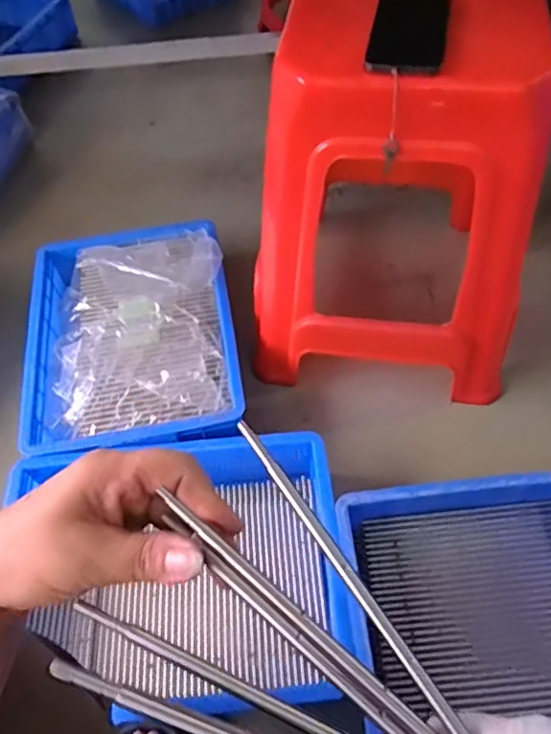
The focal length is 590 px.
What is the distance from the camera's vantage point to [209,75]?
128.8 centimetres

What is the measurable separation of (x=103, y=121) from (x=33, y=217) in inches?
10.72

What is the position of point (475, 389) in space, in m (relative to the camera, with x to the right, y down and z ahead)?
(0.294, 0.033, 0.863)

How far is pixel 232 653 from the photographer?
2.253ft

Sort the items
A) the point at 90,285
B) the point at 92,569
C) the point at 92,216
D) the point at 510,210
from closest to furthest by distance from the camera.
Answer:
the point at 92,569 → the point at 510,210 → the point at 90,285 → the point at 92,216

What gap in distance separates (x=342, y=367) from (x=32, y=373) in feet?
1.512

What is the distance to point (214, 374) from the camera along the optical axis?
821 millimetres

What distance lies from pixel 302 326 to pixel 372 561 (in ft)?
1.050

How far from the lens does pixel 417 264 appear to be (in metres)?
1.032

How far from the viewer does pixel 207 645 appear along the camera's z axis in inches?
26.92

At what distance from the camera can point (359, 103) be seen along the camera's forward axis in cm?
57.6

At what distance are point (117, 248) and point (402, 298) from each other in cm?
48.8

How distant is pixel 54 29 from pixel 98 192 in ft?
1.741

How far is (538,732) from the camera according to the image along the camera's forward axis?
9.75 inches

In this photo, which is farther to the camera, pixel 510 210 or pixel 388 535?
pixel 388 535

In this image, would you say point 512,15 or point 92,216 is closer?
point 512,15

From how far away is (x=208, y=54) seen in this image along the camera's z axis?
128.6 centimetres

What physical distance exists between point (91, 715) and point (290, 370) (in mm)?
499

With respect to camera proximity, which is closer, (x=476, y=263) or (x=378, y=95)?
(x=378, y=95)

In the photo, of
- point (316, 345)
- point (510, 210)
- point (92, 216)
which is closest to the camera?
point (510, 210)

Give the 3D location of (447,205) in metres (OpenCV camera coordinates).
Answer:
(0.307, -0.289, 1.049)

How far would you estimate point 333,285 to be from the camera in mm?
1035

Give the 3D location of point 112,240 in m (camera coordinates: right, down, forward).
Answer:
(-0.281, -0.219, 1.009)
